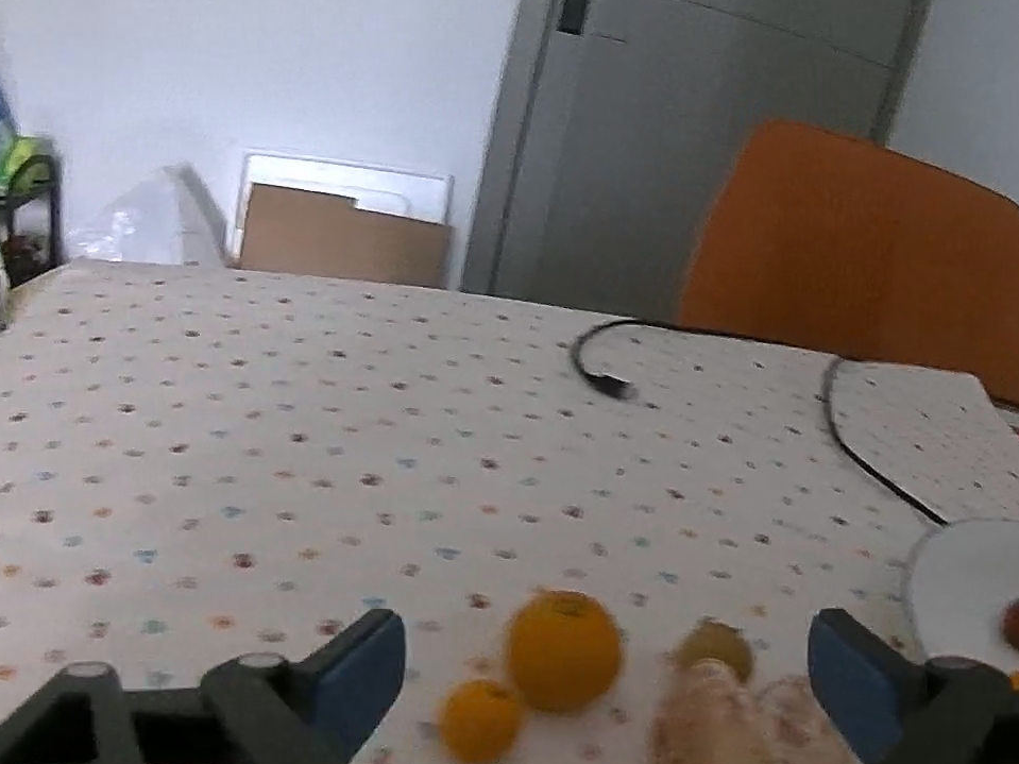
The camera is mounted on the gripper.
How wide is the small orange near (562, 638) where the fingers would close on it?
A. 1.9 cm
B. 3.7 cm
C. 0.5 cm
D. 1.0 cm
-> B
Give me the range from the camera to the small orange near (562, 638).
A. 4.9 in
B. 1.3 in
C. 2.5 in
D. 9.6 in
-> D
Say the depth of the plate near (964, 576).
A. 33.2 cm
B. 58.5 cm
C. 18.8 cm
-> A
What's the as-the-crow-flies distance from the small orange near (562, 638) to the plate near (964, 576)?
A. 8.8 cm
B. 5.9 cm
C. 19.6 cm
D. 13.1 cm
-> C
